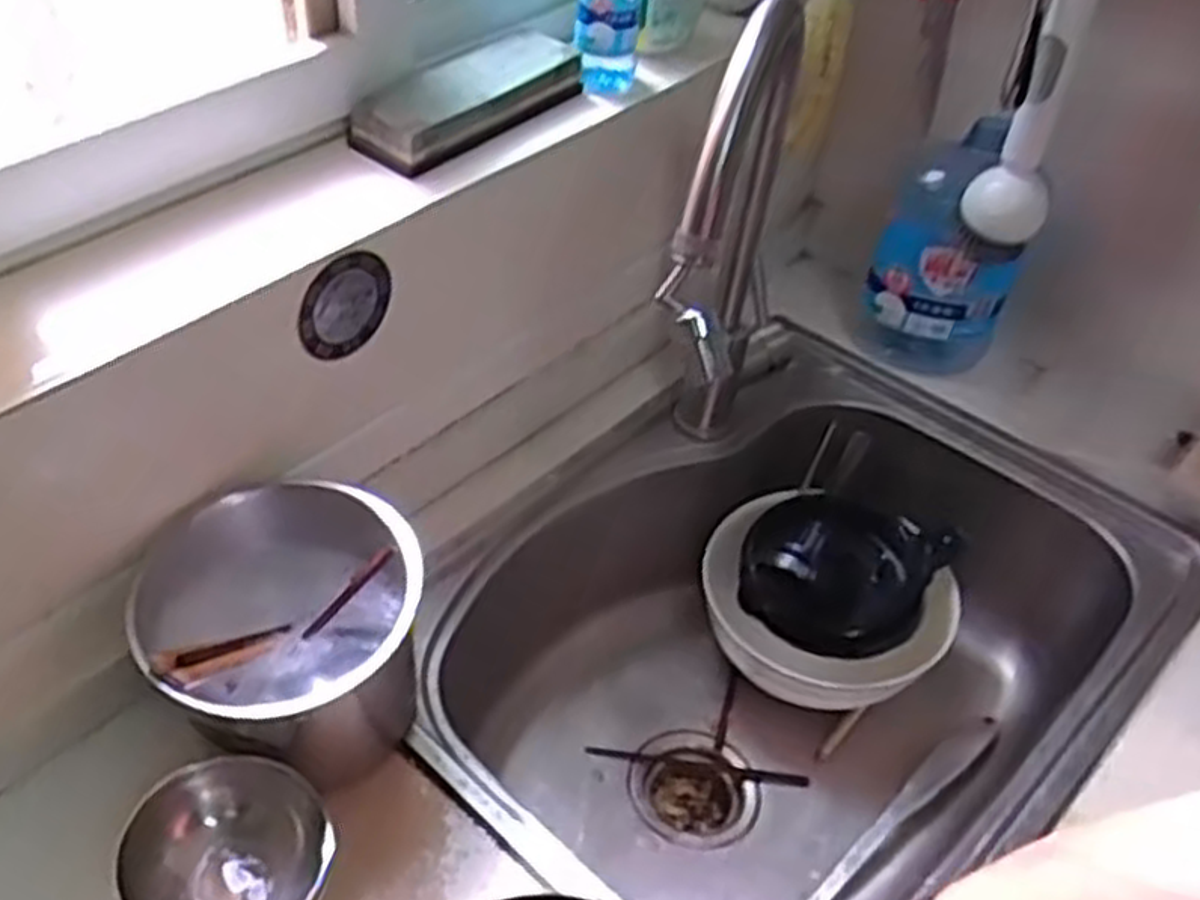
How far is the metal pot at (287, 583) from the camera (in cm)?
68.1
